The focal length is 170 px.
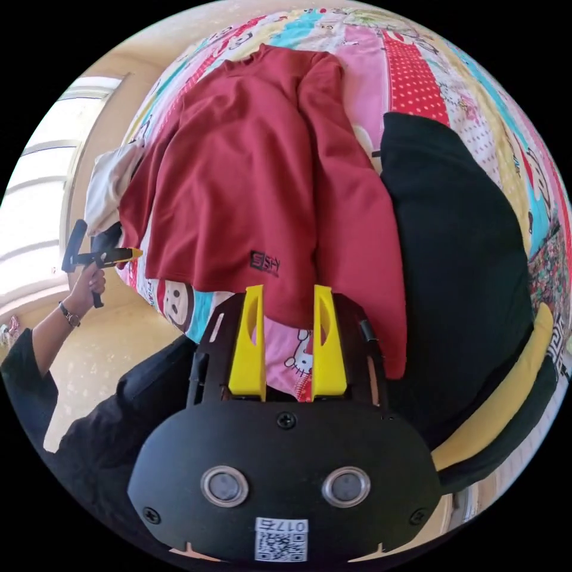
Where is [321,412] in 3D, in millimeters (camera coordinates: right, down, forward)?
(12, 40, 46)

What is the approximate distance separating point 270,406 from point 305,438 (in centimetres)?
1.6

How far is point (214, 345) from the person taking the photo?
0.246 feet

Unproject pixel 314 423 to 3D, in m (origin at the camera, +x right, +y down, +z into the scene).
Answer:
(0.010, 0.042, 0.043)

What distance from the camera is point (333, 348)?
7.5 centimetres

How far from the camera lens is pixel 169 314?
14.82 inches

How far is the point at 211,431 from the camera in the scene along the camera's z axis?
0.131 ft

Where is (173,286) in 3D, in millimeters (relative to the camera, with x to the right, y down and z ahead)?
(-265, -13, 345)

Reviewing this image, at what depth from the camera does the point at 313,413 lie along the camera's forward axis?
1.82 inches

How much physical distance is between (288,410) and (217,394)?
2.9 centimetres

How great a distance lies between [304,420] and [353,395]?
0.079ft

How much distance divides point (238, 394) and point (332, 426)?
0.126ft

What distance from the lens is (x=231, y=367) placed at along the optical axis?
0.067 meters

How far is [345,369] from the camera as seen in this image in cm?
6.6

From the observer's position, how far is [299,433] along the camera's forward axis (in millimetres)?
41

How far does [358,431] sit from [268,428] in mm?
29

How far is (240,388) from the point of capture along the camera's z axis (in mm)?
60
